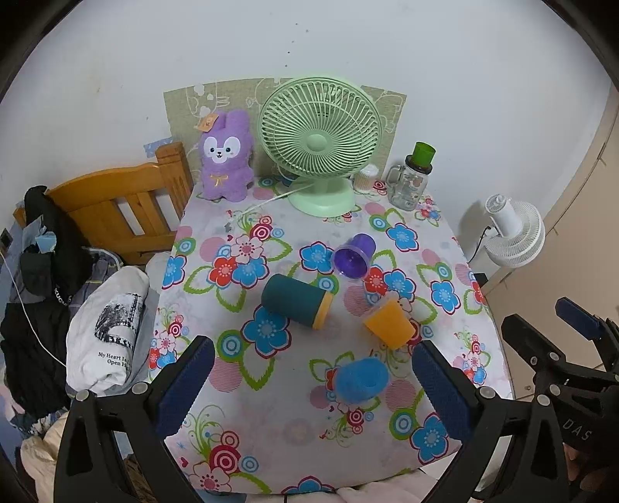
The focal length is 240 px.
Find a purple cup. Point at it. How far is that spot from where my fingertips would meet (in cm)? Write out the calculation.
Where the fingertips would meet: at (311, 331), depth ≈ 13.1 cm
Purple cup: at (351, 259), depth ≈ 47.2 cm
Forward = object depth - fingertip depth = 47.2 - 13.1 = 34.1 cm
Right of the fingertips ≈ 8.0 cm
Down from the fingertips ≈ -5.6 cm
Total distance = √(forward² + right² + down²) = √(34.1² + 8.0² + (-5.6)²) = 35.5 cm
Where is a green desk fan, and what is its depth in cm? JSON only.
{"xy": [319, 126], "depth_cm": 32.9}
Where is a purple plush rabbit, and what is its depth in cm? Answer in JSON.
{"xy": [226, 145], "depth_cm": 46.2}
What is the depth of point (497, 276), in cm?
118.5
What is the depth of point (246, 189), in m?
0.561
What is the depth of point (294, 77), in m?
0.405
